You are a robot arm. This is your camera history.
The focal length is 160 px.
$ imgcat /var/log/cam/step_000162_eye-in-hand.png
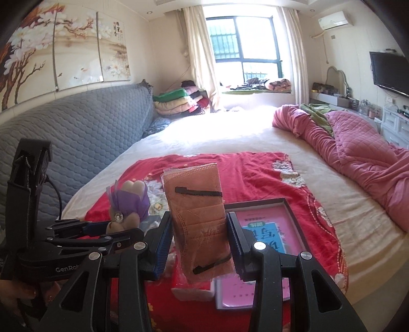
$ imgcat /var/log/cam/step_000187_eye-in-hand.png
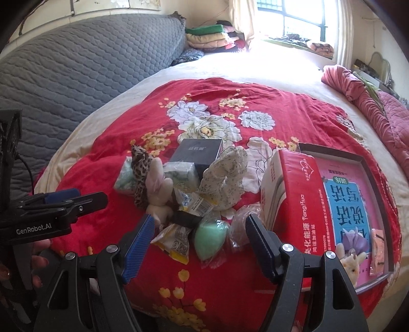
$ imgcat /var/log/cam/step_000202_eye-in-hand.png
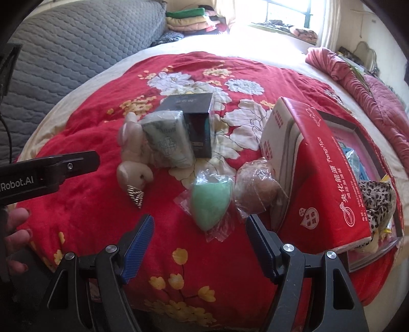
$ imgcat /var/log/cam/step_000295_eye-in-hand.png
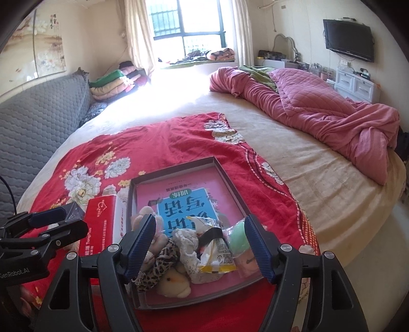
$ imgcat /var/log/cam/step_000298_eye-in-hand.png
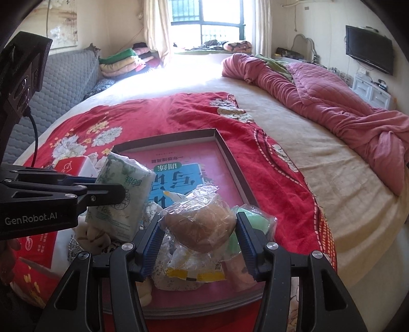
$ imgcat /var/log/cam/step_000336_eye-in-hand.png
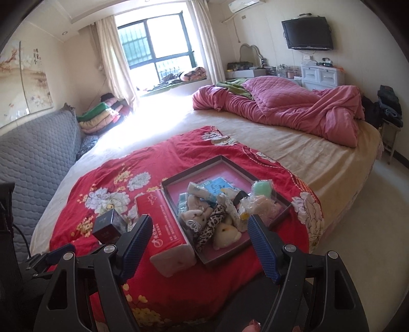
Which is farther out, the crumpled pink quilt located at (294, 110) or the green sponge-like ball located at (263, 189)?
The crumpled pink quilt.

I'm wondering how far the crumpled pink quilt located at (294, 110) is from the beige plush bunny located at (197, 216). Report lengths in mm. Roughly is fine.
715 millimeters.

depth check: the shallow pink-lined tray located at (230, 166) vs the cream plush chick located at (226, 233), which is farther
The shallow pink-lined tray.

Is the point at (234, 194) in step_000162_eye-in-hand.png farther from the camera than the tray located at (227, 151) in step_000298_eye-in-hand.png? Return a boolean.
True

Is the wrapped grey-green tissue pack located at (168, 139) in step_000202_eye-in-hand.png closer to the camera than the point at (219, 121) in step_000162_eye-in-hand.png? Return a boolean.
True

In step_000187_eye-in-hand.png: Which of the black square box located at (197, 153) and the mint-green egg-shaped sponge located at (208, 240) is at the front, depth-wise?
The mint-green egg-shaped sponge.

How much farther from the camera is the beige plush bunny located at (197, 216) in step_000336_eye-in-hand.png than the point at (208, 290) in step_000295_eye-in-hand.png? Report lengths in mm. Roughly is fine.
104 millimeters.

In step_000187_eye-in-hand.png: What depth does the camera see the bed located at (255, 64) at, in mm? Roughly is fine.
918 millimeters.

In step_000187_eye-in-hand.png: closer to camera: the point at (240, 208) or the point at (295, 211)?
The point at (295, 211).

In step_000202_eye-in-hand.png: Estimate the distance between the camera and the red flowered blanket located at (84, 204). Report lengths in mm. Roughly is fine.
172 millimeters.

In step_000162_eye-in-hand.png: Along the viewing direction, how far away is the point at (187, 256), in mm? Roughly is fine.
104 millimeters.

